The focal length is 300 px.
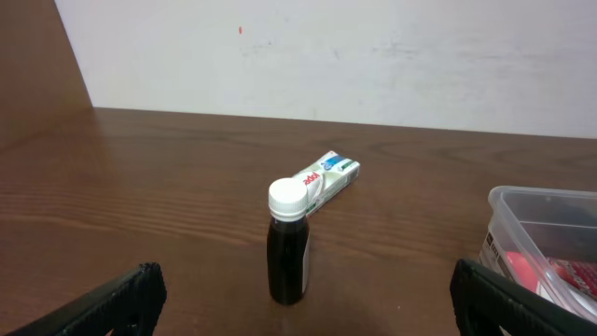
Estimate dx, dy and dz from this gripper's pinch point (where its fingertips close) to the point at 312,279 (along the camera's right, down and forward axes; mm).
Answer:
(12, 74, 198)

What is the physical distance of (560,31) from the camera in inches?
19.03

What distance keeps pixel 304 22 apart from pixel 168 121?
32.7 centimetres

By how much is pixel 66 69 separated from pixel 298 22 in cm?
47.4

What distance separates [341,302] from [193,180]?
27.1cm

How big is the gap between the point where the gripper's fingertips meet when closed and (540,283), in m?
0.181

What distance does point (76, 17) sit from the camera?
1.889 feet

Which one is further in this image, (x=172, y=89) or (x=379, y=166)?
(x=172, y=89)

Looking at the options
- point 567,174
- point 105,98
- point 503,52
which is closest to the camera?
point 567,174

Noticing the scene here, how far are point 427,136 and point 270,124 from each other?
29.9cm

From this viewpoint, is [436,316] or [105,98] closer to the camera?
[436,316]

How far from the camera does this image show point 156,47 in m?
0.585

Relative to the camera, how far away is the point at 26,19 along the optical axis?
51.6 centimetres

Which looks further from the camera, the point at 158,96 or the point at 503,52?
the point at 158,96

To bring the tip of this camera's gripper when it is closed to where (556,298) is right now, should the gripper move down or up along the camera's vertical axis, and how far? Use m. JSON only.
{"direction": "down", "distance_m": 0.041}

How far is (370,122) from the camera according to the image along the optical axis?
608 mm

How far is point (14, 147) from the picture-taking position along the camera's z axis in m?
0.509

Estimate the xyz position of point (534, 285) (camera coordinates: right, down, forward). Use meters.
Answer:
(0.153, 0.076, 0.197)

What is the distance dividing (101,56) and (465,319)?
744mm

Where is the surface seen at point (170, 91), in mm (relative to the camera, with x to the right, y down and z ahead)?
(-272, -161, 631)

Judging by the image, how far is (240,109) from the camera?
631 mm

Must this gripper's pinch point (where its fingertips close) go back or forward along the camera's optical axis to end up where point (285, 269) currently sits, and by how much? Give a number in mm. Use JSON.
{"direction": "forward", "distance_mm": 153}

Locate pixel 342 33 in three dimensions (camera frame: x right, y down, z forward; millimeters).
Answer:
(75, -237, 529)

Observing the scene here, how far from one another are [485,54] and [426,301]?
446mm

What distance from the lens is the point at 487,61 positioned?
52.0 centimetres

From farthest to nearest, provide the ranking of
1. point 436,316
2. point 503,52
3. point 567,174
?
point 503,52, point 567,174, point 436,316

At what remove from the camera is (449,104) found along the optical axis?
0.567 metres
